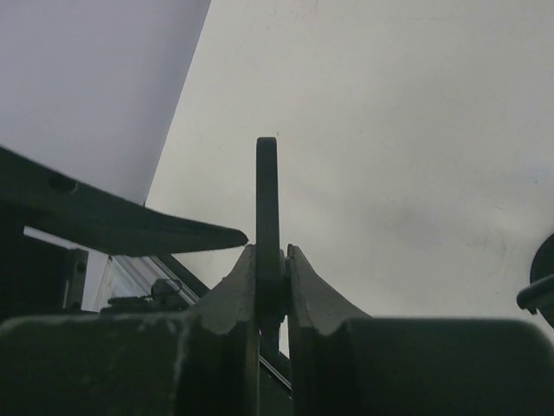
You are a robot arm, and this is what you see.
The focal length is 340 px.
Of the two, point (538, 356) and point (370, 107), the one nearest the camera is point (538, 356).
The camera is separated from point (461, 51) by 0.35 m.
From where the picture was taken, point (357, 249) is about 0.40 m away.
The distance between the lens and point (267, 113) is 0.52 m.
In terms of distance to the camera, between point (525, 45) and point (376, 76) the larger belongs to point (376, 76).
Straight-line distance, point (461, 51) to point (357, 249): 0.24 m.
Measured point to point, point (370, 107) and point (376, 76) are 0.04 m apart.
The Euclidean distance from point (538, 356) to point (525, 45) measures 0.39 m.
